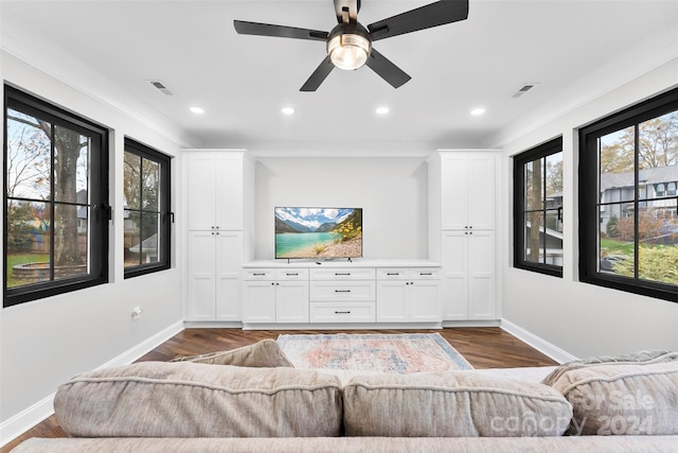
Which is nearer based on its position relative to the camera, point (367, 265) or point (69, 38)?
point (69, 38)

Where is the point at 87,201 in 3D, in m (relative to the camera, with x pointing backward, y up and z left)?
(-2.78, 0.21, 2.11)

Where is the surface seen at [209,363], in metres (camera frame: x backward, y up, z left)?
(-1.01, -0.42, 0.40)

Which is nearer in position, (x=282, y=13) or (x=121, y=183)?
(x=282, y=13)

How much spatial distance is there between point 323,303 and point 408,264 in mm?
1156

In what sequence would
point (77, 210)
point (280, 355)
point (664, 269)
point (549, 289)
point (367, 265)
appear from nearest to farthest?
point (280, 355) < point (664, 269) < point (77, 210) < point (549, 289) < point (367, 265)

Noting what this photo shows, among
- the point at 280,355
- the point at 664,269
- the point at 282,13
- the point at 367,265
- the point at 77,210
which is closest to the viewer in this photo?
the point at 280,355

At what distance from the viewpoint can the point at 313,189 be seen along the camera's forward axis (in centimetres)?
468

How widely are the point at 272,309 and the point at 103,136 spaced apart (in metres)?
2.46

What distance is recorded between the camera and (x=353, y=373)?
4.72ft

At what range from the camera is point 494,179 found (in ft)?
13.5

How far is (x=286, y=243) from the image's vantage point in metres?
4.38

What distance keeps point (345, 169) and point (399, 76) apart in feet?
8.61

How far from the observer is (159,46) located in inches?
86.4

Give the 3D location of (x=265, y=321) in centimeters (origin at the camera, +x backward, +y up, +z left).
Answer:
(-401, -115, 89)

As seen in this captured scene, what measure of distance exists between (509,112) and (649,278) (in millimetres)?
1966

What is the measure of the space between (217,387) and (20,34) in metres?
2.50

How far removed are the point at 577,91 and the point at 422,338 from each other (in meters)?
2.77

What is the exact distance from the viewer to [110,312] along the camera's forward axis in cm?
288

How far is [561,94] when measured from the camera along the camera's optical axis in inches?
116

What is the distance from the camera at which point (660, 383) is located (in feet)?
2.58

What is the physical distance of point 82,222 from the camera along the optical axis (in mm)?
2723

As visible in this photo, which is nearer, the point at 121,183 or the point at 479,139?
the point at 121,183
